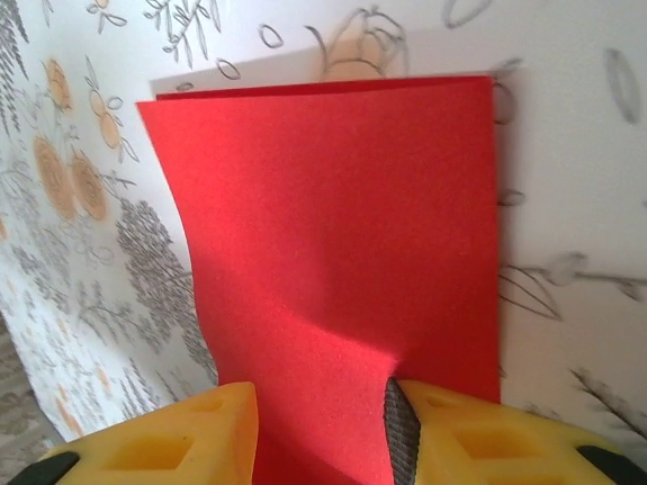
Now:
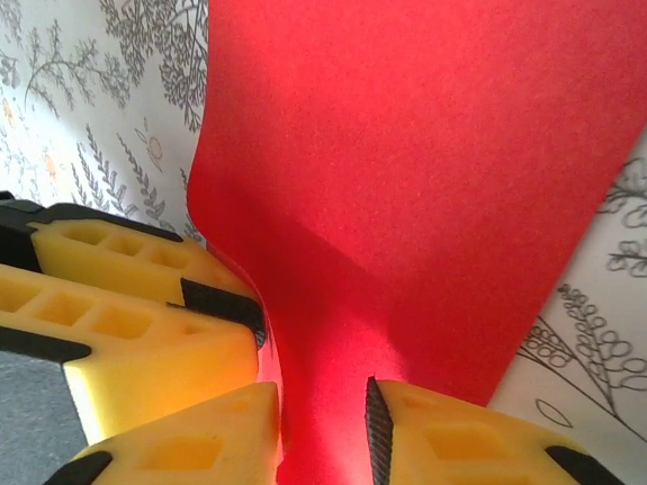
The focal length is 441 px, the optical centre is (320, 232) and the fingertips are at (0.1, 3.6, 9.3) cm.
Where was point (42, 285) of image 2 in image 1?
out of view
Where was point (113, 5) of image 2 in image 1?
[140, 286]
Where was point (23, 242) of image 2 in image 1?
out of view
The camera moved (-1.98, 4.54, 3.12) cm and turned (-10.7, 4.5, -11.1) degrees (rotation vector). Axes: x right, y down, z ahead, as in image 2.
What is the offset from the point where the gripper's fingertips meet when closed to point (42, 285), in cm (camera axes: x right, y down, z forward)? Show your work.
In image 1: out of view, so can't triangulate
Estimated depth ≈ 9.4 cm
Right of the camera = (x - centre x) × depth / focal length = (42 - 320) × 9.4 / 441 = -5.9 cm
Down from the camera = (y - centre y) × depth / focal length = (285 - 232) × 9.4 / 441 = 1.1 cm
Offset = (right, down, depth) - fingertips = (-5.9, 1.1, 9.4) - (0.1, 3.6, 9.3) = (-6.0, -2.5, 0.1) cm
Is that point where the fingertips would close? no
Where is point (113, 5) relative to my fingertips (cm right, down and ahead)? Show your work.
In image 1: (140, 286)
Lens distortion: small
Without the rotation = (140, 286) rotated by (10.7, -4.5, 11.1) degrees = (99, 164)
Shift in y = 164 - 5 = 159 px
Pixels from centre = 164 - 232 = -68 px
Depth = (focal length × move down - pixels from centre × move ahead) / shift = (441 × 4.54 - (-68) × 3.12) / 159 = (2002.14 - (-212.16)) / 159 = 2214.3 / 159 = 13.9 cm
Right of the camera ≈ -6.6 cm
Down from the camera ≈ -7.3 cm
Offset = (right, down, depth) - fingertips = (-6.6, -7.3, 13.9) - (0.1, 3.6, 9.3) = (-6.7, -10.9, 4.6) cm
Is that point where the fingertips would close? no
